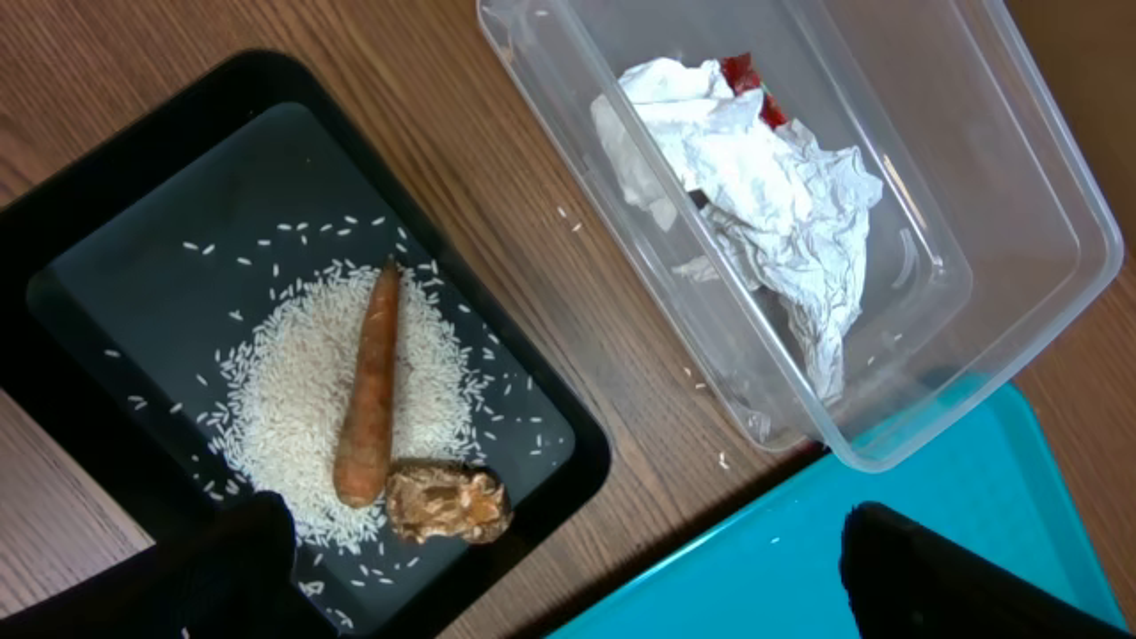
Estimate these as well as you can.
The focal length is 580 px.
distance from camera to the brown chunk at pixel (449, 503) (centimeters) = 29.8
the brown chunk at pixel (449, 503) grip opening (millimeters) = 38
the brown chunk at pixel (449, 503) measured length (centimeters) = 6.2
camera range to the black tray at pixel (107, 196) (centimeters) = 27.3
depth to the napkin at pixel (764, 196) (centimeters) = 30.1
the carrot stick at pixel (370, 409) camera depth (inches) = 11.2
